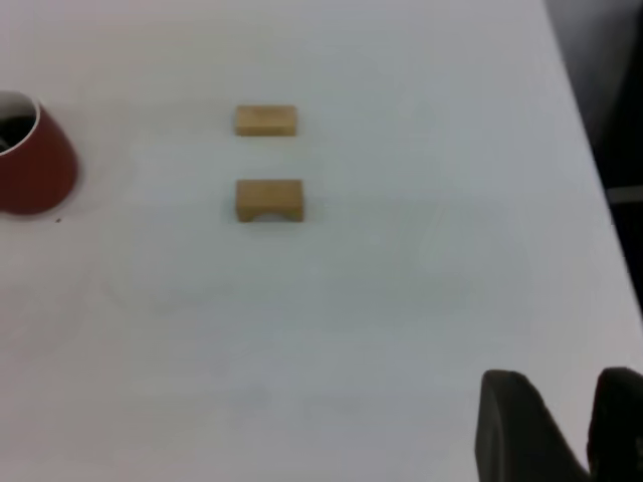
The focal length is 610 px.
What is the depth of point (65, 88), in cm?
66.7
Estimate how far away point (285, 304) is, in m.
0.53
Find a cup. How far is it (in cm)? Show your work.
Pixel: (30, 166)
Opposite edges: (39, 101), (39, 212)
Apparent span = 212 - 101 = 111 px
Actual span ≈ 10.2 cm
Distance = focal length × actual span / apparent span = 610 × 10.2 / 111 = 56.1 cm
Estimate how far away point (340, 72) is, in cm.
68.5
